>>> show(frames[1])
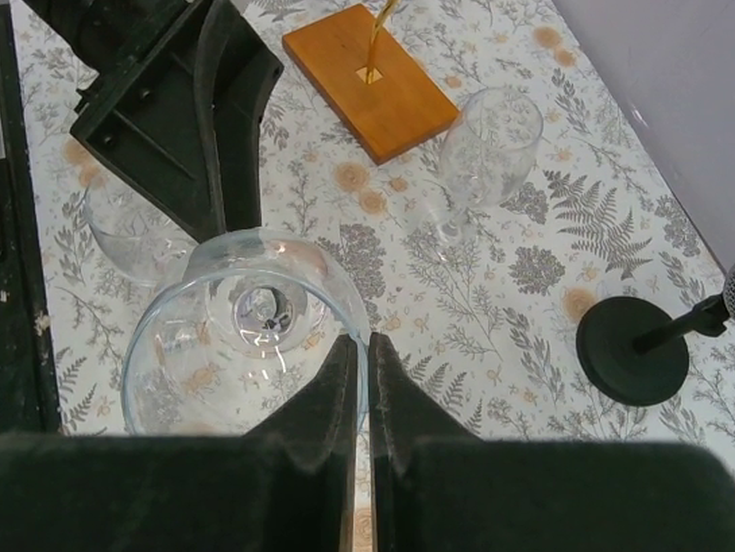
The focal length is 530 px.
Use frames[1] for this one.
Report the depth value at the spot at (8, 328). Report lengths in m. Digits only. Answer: 0.512
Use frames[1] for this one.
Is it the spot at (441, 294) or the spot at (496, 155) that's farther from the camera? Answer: spot at (441, 294)
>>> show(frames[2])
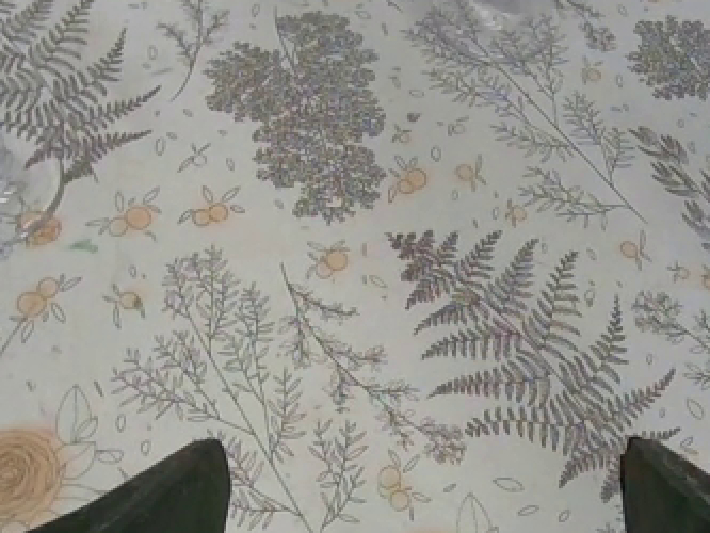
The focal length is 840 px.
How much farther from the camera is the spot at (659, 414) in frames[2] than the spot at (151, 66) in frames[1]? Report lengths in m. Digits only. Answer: 0.103
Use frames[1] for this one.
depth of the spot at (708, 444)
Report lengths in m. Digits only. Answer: 0.516
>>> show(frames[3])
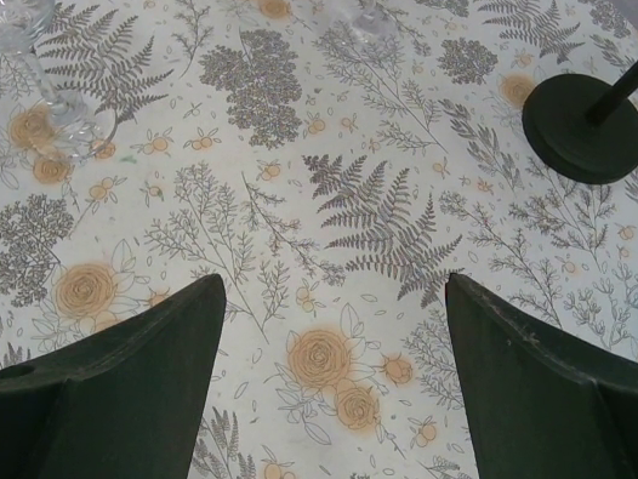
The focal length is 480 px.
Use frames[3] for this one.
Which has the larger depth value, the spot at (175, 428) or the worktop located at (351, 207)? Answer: worktop located at (351, 207)
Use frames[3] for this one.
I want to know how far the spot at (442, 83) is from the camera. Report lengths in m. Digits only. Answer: 0.440
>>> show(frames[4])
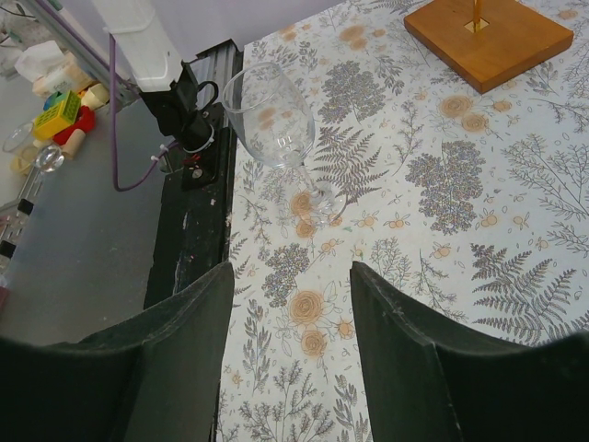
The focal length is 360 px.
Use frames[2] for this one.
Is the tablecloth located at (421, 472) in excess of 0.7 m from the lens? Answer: no
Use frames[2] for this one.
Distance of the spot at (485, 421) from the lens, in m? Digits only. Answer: 0.353
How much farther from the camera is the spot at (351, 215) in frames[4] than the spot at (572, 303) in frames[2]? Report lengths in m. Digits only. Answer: 0.074
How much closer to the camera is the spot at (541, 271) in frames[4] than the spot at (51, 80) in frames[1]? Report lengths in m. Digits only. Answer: 0.289
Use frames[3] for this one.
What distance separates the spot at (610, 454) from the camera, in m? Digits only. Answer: 0.059
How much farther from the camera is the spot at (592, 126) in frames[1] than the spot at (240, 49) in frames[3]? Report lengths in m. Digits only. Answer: 0.229
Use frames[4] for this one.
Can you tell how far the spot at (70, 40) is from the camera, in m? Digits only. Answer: 0.762
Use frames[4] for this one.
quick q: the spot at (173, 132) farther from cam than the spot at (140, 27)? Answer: yes
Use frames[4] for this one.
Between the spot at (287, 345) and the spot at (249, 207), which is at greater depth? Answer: spot at (249, 207)
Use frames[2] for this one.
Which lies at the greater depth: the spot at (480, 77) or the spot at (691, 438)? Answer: spot at (480, 77)
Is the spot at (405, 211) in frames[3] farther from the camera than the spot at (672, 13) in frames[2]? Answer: no
